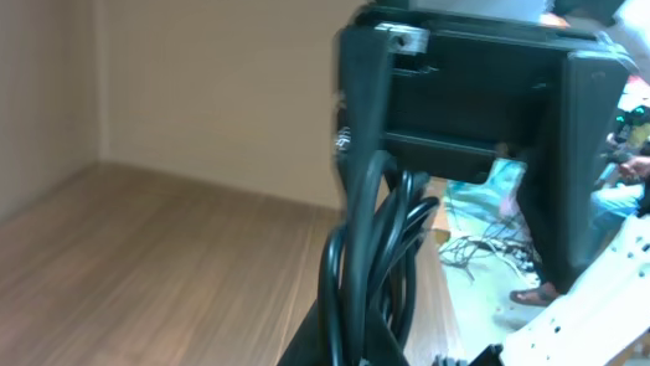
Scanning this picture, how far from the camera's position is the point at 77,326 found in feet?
1.82

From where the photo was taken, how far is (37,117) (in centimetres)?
75.8

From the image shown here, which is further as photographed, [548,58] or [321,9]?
[321,9]

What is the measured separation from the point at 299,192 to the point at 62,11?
1.899ft

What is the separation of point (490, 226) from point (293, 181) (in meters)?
2.13

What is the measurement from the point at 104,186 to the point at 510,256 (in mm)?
2390

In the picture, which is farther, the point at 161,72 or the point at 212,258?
the point at 161,72

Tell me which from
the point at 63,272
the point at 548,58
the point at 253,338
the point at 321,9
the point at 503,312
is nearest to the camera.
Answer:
the point at 548,58

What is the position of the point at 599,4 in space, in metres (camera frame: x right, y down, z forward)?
(0.147, -0.095, 0.203)

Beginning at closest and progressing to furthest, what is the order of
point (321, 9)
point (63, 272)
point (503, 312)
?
point (63, 272), point (321, 9), point (503, 312)

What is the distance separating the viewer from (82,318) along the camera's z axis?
569 millimetres

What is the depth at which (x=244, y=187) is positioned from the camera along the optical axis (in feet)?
3.19

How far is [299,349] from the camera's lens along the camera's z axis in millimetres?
68

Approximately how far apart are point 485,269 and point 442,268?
68.52 inches

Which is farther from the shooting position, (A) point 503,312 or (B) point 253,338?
(A) point 503,312

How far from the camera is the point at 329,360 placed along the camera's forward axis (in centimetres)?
6.5

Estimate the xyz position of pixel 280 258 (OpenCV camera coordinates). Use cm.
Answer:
(-8.1, 14.1, 75.8)

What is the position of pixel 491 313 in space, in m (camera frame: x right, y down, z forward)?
(0.858, 0.670, 2.022)

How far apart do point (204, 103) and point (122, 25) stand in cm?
22.0

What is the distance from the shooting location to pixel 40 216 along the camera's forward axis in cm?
75.1

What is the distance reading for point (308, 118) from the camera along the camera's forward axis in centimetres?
87.8

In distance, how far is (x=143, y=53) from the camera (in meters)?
0.86

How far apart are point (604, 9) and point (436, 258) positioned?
0.69 meters
